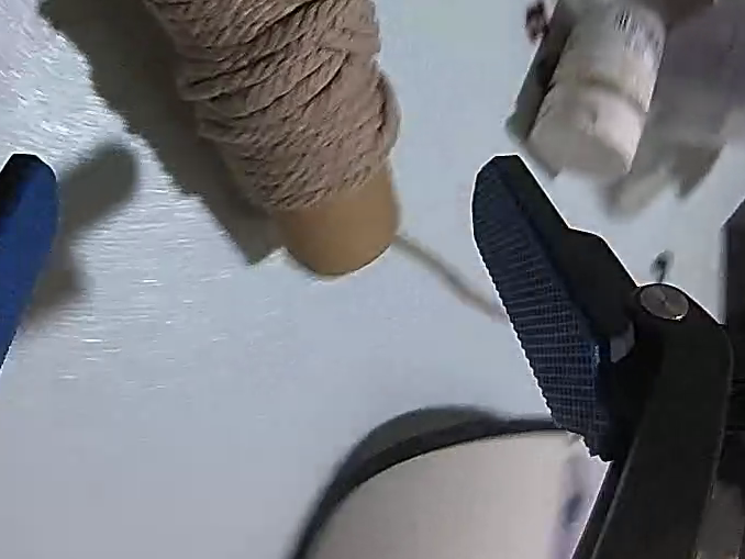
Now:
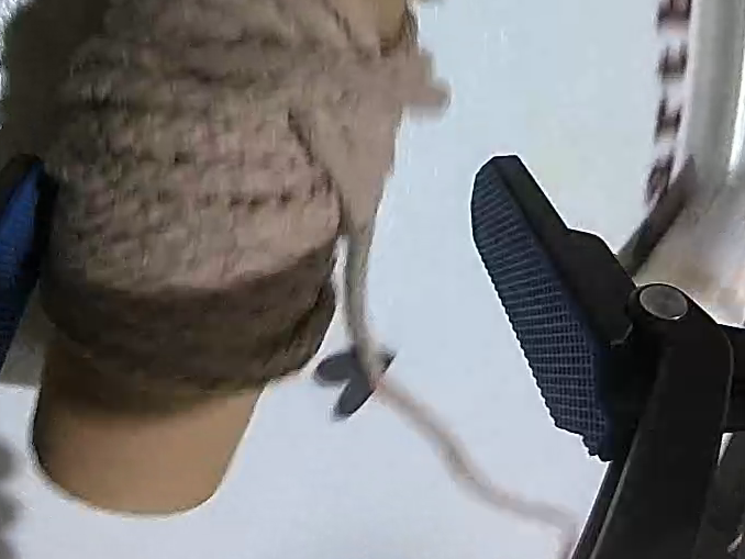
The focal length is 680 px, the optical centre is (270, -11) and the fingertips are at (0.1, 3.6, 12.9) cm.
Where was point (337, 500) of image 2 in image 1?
[378, 338]
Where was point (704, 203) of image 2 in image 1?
[582, 25]
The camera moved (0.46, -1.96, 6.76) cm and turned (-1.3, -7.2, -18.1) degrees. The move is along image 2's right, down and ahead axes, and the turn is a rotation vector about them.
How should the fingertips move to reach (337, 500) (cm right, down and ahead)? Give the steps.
Match in image 1: (378, 338)
Lens distortion: too large to triangulate
Depth ≈ 17.1 cm
Right of the camera ≈ 2.2 cm
Down from the camera ≈ 16.3 cm
From the fingertips = (right, down, depth) - fingertips = (2.2, 16.3, 17.1) - (0.1, 3.6, 12.9) = (2.1, 12.7, 4.2) cm
Would the fingertips close on that exact spot? no
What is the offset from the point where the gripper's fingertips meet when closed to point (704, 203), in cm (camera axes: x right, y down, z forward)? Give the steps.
Match in image 1: (582, 25)
Lens distortion: too large to triangulate
Depth ≈ 21.6 cm
Right of the camera ≈ 16.9 cm
Down from the camera ≈ 8.3 cm
From the fingertips = (right, down, depth) - fingertips = (16.9, 8.3, 21.6) - (0.1, 3.6, 12.9) = (16.8, 4.7, 8.7) cm
Would the fingertips close on that exact spot? no
